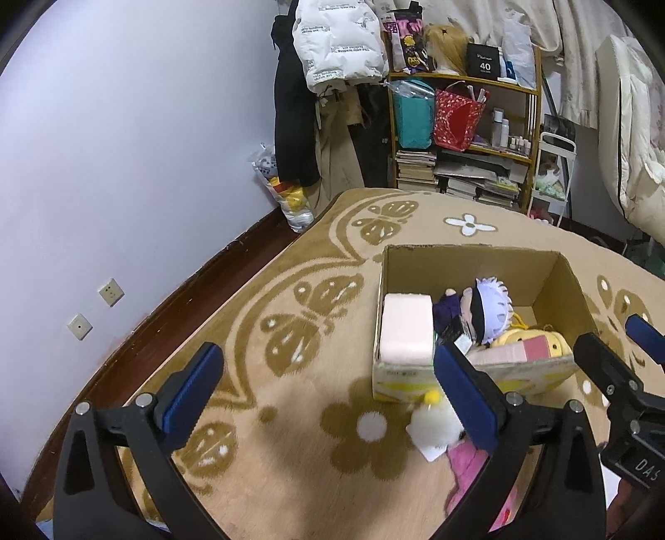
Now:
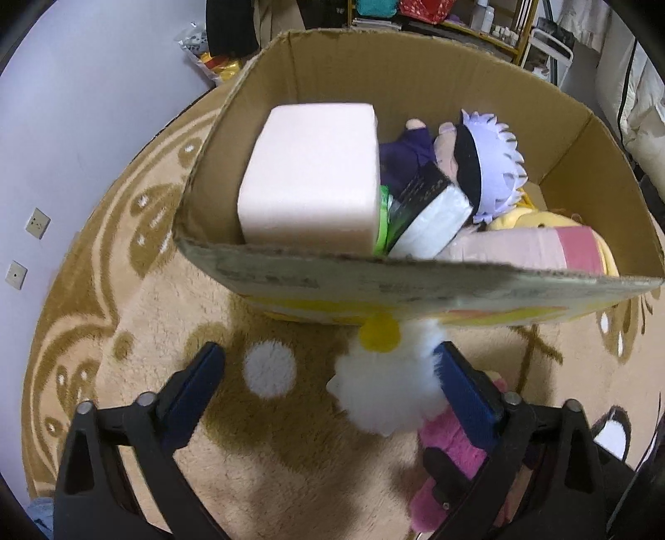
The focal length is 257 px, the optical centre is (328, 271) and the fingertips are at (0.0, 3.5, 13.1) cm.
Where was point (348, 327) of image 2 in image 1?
[413, 404]
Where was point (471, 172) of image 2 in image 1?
[479, 317]
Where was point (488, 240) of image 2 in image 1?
[485, 354]
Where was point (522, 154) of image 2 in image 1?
[510, 299]
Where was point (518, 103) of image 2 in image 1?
[510, 266]
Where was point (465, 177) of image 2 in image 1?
[475, 321]
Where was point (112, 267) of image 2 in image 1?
[248, 363]
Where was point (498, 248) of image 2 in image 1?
[490, 357]
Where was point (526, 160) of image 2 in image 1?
[515, 300]
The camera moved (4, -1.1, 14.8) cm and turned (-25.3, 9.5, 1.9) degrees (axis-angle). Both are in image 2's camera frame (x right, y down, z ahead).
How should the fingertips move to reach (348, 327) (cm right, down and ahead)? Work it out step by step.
In image 1: (413, 404)
Lens distortion: too large to triangulate
Estimated depth ≈ 15.0 cm
Right of the camera = (x - centre x) · depth / focal length = (348 - 328) · 15.0 / 257 = 1.2 cm
Down from the camera = (y - centre y) · depth / focal length = (327 - 271) · 15.0 / 257 = 3.3 cm
From the fingertips = (right, down, depth) - fingertips = (1.2, 3.3, 15.0) - (0.0, 3.5, 13.1) = (1.2, -0.2, 1.9) cm
Between the fingers? no
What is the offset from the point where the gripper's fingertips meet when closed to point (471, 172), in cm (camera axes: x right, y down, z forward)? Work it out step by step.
In image 1: (479, 317)
Lens distortion: too large to triangulate
Estimated depth ≈ 13.7 cm
Right of the camera ≈ 9.1 cm
Down from the camera ≈ -6.4 cm
From the fingertips = (right, down, depth) - fingertips = (9.1, -6.4, 13.7) - (0.0, 3.5, 13.1) = (9.1, -9.9, 0.6) cm
Between the fingers? no
